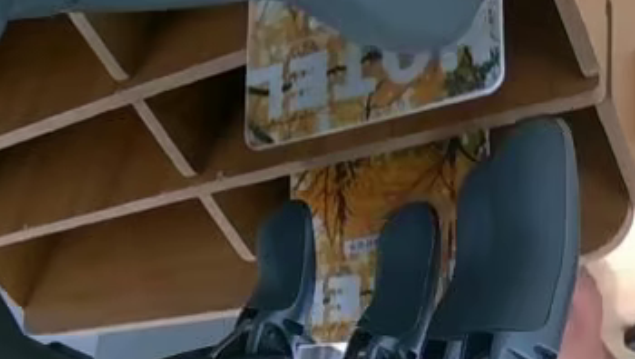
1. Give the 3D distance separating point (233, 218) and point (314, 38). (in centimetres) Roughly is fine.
Close to 7 centimetres.
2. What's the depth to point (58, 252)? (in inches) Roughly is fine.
Point (58, 252) sits about 11 inches away.
